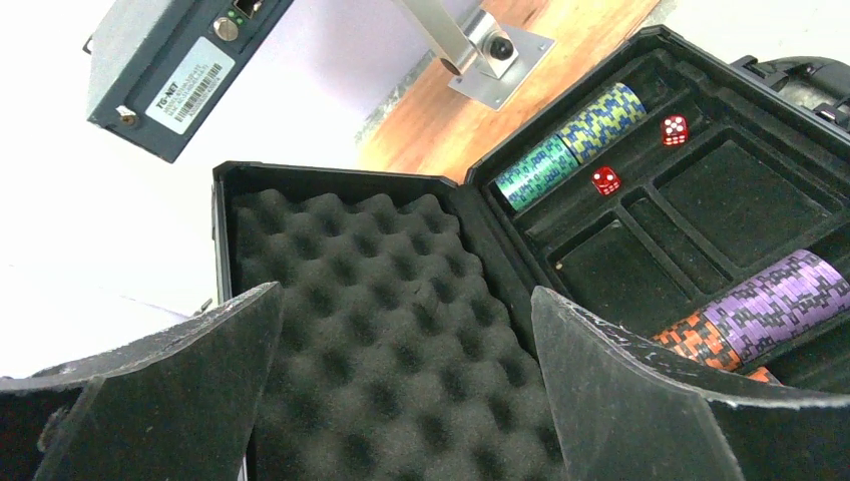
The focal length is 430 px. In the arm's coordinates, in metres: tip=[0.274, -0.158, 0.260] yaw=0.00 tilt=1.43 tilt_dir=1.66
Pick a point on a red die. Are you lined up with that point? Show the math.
Red die: pixel (674, 127)
Spot straight below the gripper: (588, 400)
Error right in the picture ≈ 0.110 m
Error up in the picture ≈ 0.197 m
Picture right, in the arm's axes = (cos(yaw), sin(yaw)) = (cos(0.00), sin(0.00)) = (1.000, 0.000)
Picture up, in the arm's axes = (-sin(yaw), cos(yaw)) = (0.000, 1.000)
Move = error right * picture right + error up * picture up = 0.110 * (1.000, 0.000) + 0.197 * (0.000, 1.000) = (0.110, 0.197) m
New position = tip + move = (0.274, -0.158) + (0.110, 0.197) = (0.384, 0.039) m
Distance to move = sqrt(0.110^2 + 0.197^2) = 0.226 m
Lined up (within 0.02 m)? 0.226 >= 0.02, so no
